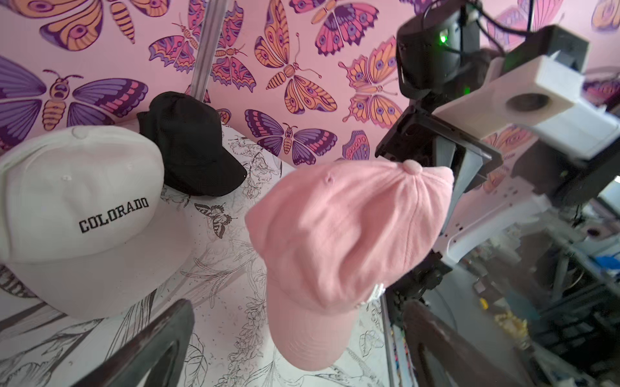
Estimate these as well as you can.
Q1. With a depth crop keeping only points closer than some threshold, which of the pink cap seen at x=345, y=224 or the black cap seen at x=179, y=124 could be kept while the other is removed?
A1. the pink cap

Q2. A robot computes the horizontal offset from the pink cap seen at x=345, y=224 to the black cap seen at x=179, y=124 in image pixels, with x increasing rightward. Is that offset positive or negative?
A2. negative

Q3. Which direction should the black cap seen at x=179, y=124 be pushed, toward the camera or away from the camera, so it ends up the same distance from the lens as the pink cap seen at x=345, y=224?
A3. toward the camera

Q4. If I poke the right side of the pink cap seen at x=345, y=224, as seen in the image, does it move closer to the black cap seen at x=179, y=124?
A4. yes

